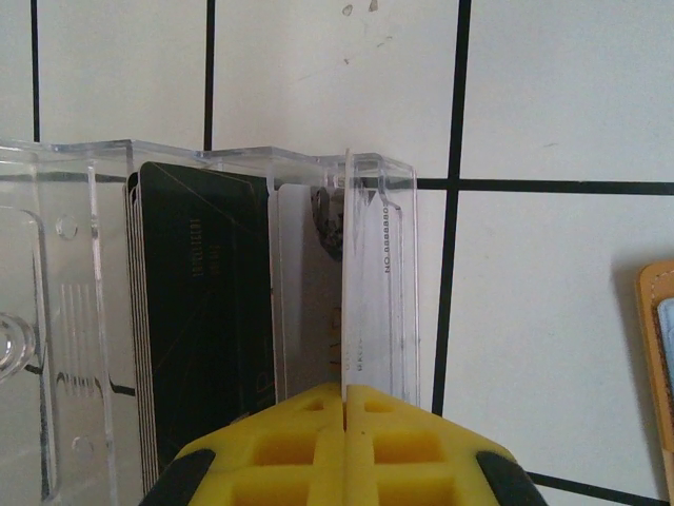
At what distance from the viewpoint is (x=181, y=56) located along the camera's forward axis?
17.4 cm

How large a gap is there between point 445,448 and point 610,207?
0.104m

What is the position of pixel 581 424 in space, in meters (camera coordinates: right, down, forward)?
(0.082, 0.056, 0.136)

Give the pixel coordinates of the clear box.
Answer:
[63,316]

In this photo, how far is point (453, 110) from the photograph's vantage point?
14.2cm

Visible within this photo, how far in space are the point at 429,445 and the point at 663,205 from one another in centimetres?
11.0

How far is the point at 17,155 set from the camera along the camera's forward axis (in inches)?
8.09

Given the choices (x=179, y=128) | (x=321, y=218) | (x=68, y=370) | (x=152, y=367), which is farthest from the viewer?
(x=68, y=370)

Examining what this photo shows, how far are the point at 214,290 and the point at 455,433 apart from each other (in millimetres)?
69

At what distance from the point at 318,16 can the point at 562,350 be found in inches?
5.77

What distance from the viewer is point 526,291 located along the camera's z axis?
0.139m

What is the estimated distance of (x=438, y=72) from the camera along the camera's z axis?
142 mm

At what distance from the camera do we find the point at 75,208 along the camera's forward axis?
0.197 metres

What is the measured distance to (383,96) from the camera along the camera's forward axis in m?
0.149

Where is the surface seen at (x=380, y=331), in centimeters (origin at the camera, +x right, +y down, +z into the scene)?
(1.5, 2.5, 13.7)

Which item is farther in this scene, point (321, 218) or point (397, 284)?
point (397, 284)

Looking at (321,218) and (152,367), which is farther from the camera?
(321,218)

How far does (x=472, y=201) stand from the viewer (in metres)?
0.142
